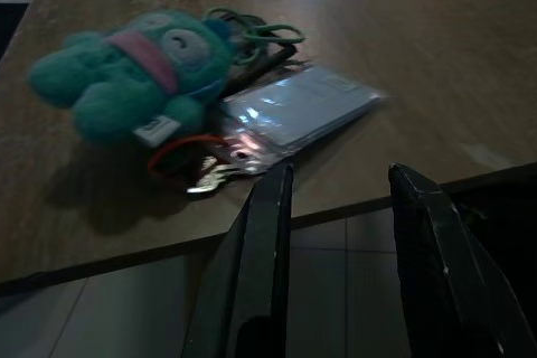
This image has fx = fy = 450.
max dimension of the teal plush toy at x=163, y=64: 0.09 m
